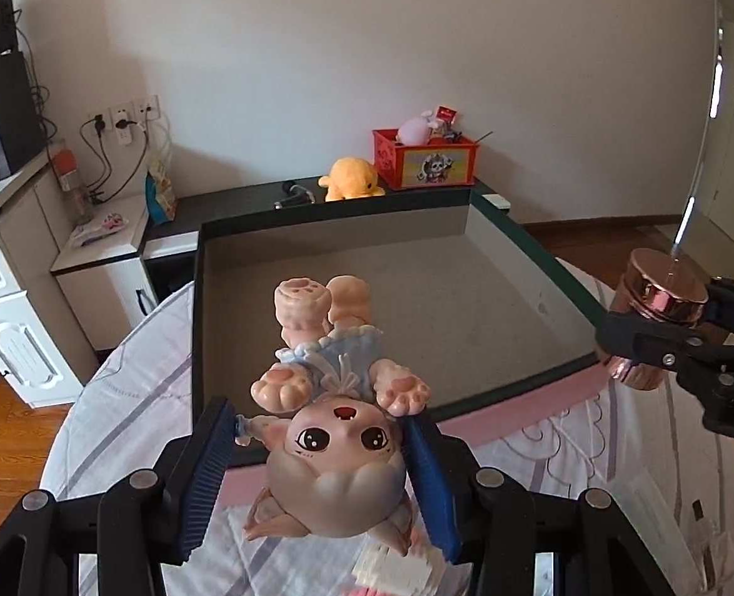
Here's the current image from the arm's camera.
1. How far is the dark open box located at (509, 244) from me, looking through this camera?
~348 millimetres.
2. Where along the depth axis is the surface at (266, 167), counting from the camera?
~1279 millimetres.
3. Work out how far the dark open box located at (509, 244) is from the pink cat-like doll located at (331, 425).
~298 millimetres.
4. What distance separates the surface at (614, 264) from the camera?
~1778 millimetres.
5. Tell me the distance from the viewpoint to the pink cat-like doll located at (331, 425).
~104 millimetres.
